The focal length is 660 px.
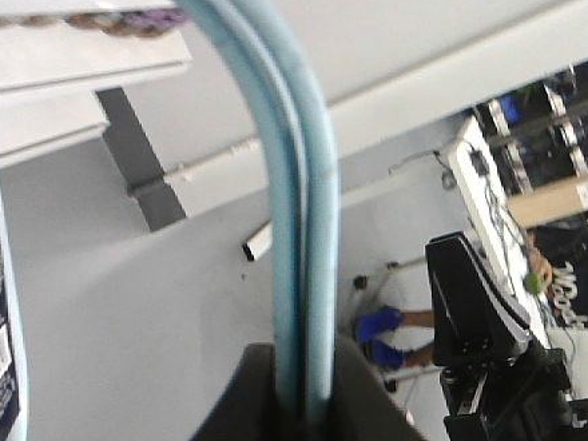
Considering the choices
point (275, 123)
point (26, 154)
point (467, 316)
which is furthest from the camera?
point (26, 154)

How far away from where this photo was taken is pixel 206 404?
64.05 inches

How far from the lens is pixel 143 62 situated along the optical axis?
115.1 cm

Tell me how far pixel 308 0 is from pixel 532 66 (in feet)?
1.43

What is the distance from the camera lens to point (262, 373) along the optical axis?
105 millimetres

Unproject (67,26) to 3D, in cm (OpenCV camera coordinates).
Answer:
(-35.9, -30.8, 105.4)

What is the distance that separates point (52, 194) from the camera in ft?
4.60

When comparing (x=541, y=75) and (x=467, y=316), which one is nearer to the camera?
(x=467, y=316)

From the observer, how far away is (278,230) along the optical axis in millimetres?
96

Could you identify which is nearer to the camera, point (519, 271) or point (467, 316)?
point (467, 316)

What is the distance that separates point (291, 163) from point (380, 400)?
0.04 m

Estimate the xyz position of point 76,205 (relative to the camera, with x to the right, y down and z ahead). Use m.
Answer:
(-0.475, -0.034, 1.452)

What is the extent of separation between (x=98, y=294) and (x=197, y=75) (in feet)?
1.78

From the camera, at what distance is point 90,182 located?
150.9 cm

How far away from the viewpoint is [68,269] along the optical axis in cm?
137.7

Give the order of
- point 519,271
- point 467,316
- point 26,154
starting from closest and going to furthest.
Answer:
point 467,316 → point 26,154 → point 519,271

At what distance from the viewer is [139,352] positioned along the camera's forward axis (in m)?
1.49

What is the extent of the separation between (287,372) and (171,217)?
151.5 cm

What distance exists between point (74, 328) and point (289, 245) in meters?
1.34

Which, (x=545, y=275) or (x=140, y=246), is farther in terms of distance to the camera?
(x=545, y=275)

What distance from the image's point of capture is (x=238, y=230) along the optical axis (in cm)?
201.5

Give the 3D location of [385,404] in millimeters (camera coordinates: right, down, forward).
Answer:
(14, 27, 99)

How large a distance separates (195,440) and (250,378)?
0.02m
